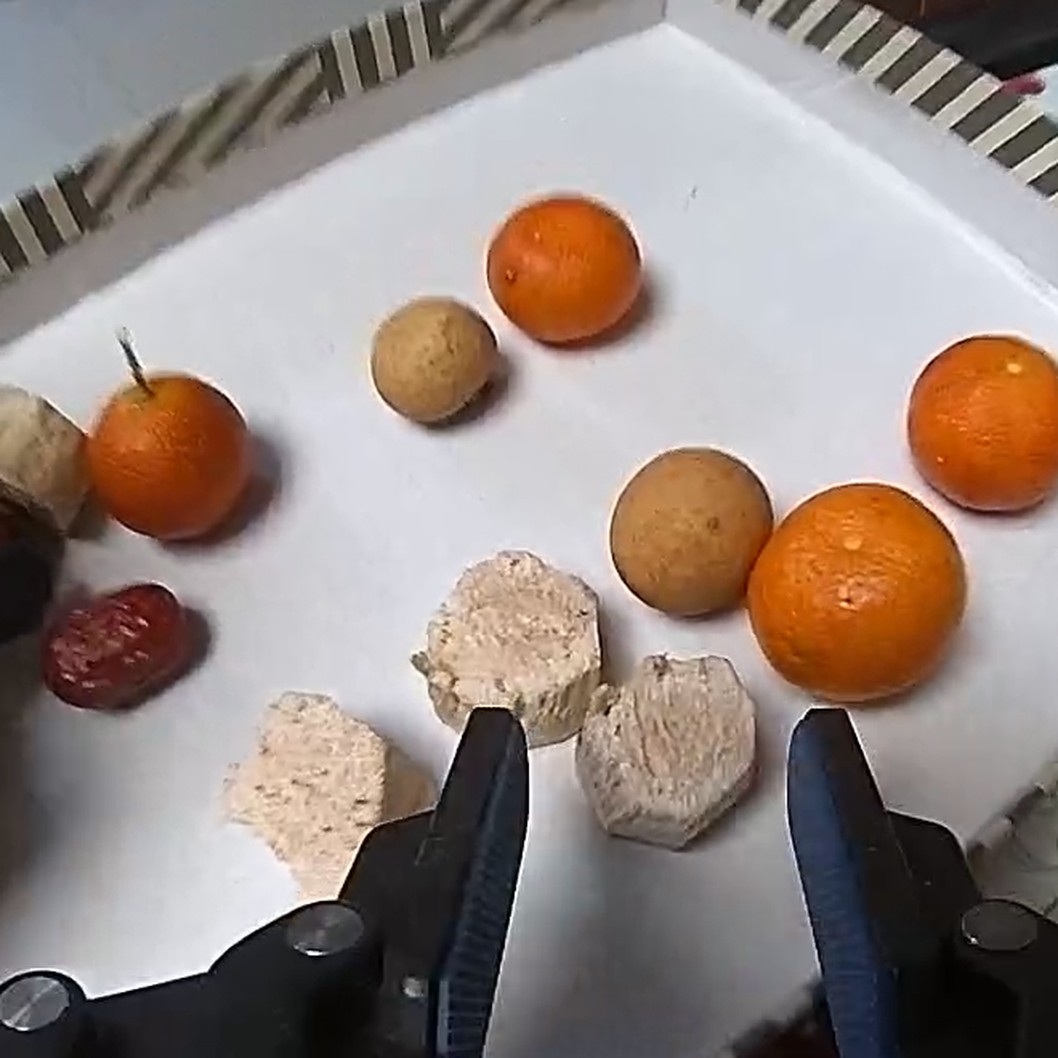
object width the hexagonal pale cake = 29 mm
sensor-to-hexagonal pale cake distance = 137 mm
